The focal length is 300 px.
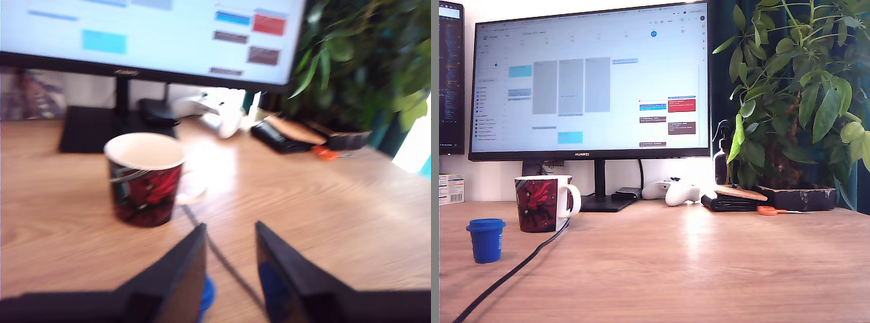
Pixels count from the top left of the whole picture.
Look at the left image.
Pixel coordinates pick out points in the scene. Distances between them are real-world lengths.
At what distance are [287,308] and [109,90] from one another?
1.869 feet

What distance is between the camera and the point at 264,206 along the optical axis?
403 millimetres

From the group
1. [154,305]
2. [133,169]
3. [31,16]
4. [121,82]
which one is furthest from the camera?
[121,82]

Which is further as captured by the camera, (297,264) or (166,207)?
(166,207)

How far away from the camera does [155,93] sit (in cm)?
61.9

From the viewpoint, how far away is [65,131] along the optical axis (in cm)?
47.2

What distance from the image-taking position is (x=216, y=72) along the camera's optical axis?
48.3cm

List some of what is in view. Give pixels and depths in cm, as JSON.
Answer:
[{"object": "cup", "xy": [146, 177], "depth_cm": 28.5}, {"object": "blue capsule", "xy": [208, 296], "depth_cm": 21.6}]

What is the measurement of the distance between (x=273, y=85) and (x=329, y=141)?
15.8cm

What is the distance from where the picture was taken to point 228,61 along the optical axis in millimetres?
479

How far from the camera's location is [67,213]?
0.323m

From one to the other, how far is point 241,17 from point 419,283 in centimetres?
40.8

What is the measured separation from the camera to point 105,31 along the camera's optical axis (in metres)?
0.411

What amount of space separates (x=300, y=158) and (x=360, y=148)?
0.151m

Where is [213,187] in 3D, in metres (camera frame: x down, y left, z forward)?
(0.037, 0.005, 0.420)

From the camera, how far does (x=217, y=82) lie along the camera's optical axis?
492mm

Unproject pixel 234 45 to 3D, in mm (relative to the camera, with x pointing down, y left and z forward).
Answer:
(-179, -25, 469)

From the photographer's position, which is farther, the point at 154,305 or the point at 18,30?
the point at 18,30
